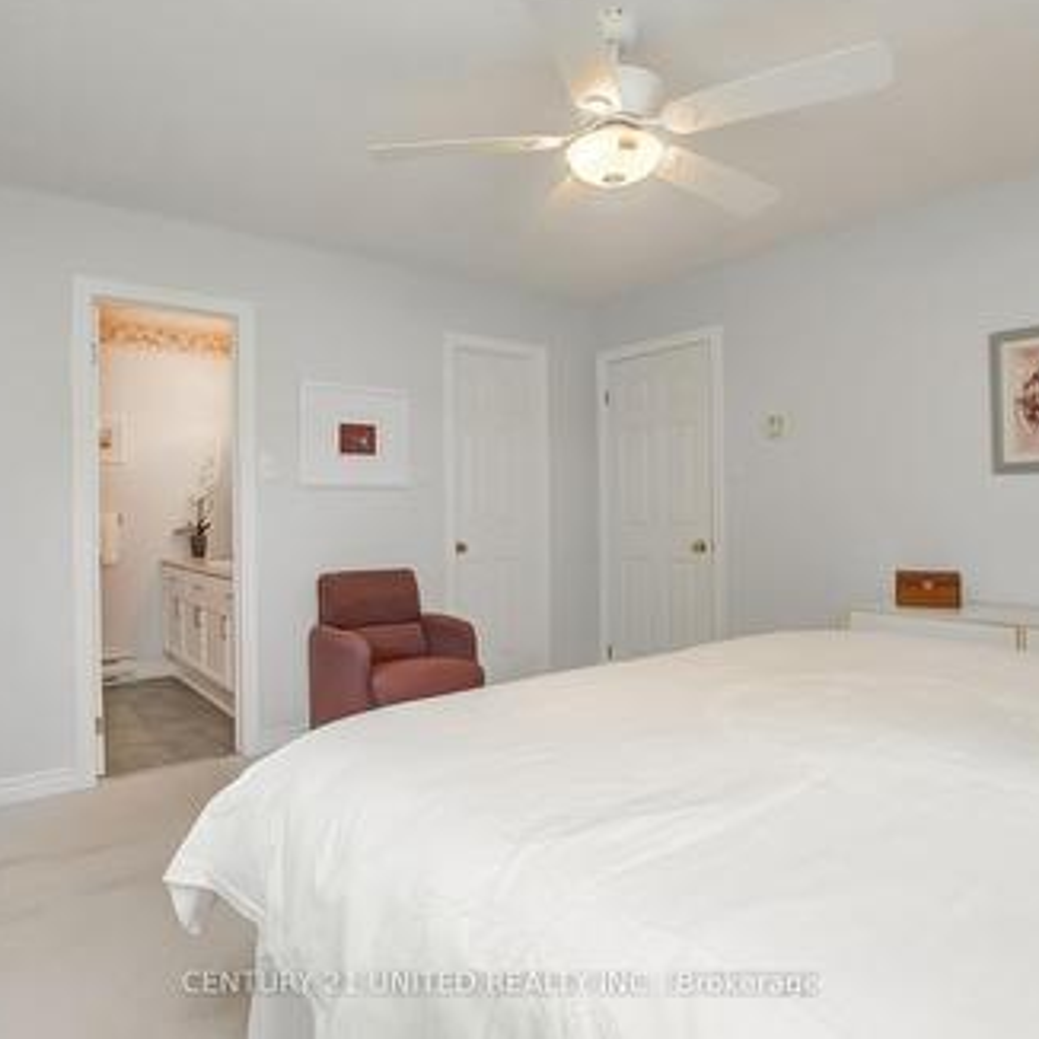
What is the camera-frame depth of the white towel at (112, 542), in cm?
550.8
